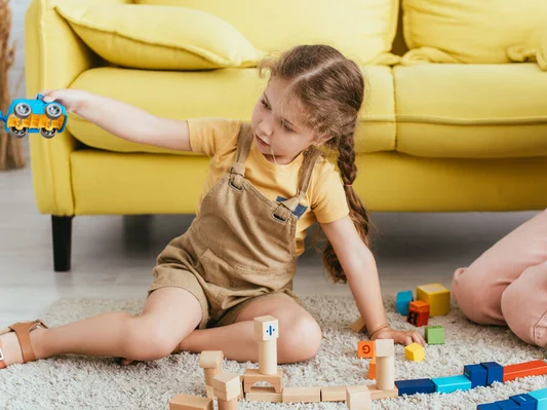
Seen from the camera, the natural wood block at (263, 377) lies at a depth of 6.3 ft.
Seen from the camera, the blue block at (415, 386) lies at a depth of 6.5 ft.
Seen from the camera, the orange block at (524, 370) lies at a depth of 6.7 ft.
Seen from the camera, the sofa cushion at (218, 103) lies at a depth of 8.3 ft.
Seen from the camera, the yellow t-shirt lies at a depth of 7.1 ft.
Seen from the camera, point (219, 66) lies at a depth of 8.4 ft.
